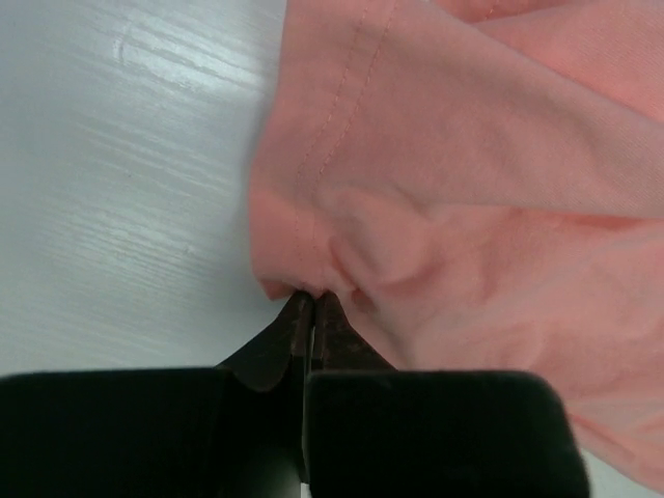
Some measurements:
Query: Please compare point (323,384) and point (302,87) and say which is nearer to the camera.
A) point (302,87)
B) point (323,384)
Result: B)
